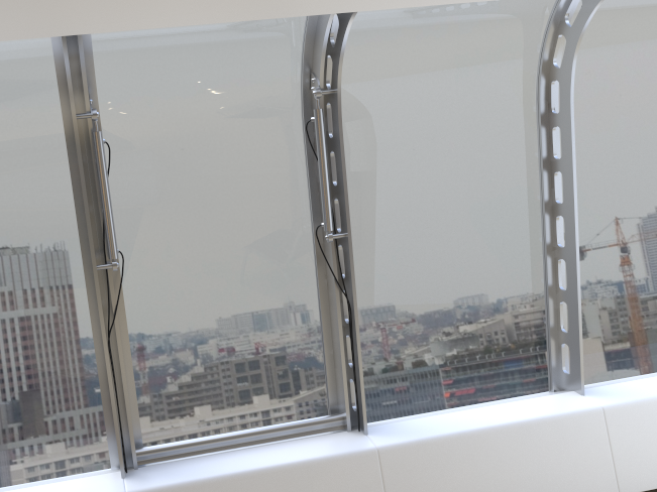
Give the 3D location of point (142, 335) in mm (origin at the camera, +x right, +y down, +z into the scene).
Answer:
(-1165, 560, 5542)

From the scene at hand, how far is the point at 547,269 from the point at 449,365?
938 millimetres

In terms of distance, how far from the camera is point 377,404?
19.8ft

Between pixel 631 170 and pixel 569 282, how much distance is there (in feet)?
3.07

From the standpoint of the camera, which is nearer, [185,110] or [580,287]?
[185,110]

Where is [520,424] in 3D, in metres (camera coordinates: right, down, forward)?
(1.21, 1.14, 5.75)

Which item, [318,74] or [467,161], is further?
[467,161]

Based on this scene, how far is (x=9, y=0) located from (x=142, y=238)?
205cm

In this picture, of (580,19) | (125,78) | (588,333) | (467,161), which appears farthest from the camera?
(588,333)

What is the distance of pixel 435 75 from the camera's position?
5.80 meters

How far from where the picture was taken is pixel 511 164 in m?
6.08

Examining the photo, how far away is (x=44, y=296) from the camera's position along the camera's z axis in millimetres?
5345

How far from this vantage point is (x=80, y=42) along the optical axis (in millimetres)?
4680

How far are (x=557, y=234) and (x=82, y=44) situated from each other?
3.35m

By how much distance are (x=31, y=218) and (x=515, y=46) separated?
10.6ft

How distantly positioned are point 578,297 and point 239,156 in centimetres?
241

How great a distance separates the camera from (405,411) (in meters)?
6.11

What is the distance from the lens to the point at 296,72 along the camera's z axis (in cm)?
550

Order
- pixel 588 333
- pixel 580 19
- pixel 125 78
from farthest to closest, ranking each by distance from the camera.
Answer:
1. pixel 588 333
2. pixel 580 19
3. pixel 125 78

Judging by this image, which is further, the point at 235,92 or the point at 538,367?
the point at 538,367

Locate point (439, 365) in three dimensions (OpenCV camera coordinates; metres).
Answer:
(0.75, 0.81, 6.13)

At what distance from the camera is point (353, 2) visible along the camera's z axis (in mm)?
4374

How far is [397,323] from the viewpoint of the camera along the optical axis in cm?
600
